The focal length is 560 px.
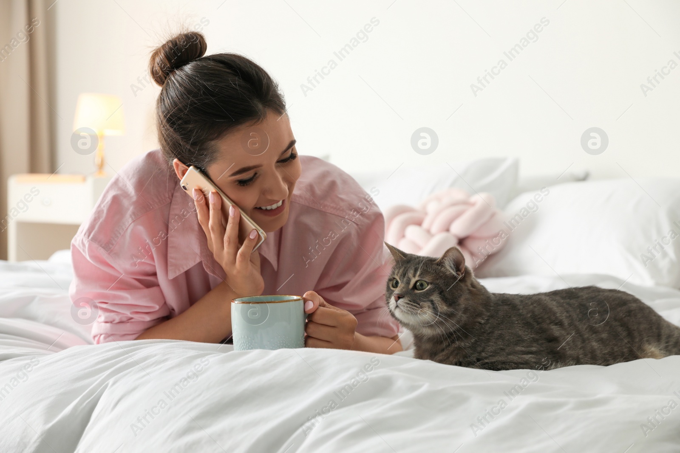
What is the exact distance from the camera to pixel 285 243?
1279 mm

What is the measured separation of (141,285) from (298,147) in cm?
188

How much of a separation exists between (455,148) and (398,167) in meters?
0.27

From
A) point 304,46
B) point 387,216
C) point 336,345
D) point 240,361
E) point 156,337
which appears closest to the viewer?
point 240,361

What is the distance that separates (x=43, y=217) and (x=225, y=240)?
2.75 m

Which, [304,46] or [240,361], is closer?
[240,361]

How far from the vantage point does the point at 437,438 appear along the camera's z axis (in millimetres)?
524

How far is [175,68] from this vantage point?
1164 millimetres

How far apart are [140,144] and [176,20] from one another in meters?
0.90

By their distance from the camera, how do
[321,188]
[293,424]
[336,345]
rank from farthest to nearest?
[321,188], [336,345], [293,424]

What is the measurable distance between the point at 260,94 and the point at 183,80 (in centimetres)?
15

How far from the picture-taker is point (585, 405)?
1.92ft

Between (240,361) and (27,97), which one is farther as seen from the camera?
(27,97)

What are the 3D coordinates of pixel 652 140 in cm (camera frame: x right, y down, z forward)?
(109, -30, 196)

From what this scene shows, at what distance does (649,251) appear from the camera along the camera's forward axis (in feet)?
5.08

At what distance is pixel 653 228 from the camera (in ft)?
5.14

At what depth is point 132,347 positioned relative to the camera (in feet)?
2.74

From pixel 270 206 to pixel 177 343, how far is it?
0.35 meters

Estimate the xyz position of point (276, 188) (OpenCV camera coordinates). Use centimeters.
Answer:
(-12, -7, 106)

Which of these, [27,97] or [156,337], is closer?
[156,337]

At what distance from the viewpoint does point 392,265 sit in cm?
104

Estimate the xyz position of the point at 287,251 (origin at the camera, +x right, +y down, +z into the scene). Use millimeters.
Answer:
(-119, 58, 1277)

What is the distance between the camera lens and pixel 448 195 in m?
1.87
